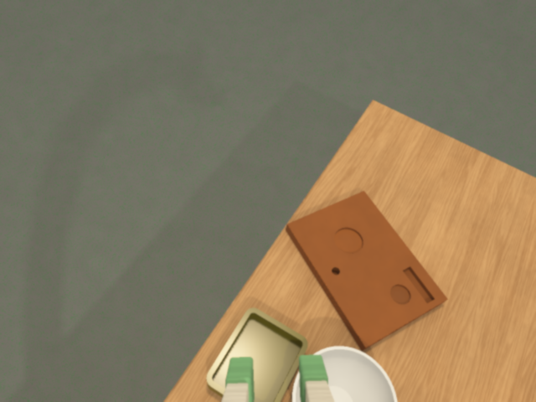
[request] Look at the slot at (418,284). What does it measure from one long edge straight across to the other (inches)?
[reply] 0.5
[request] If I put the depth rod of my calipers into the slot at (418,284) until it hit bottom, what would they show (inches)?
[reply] 0.3
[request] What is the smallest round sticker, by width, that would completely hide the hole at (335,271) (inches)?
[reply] 0.4
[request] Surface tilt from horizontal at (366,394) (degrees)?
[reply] 46
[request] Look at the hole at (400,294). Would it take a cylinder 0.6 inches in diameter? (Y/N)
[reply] Y
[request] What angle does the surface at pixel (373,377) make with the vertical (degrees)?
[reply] 25
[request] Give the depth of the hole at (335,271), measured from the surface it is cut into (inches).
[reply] 0.4
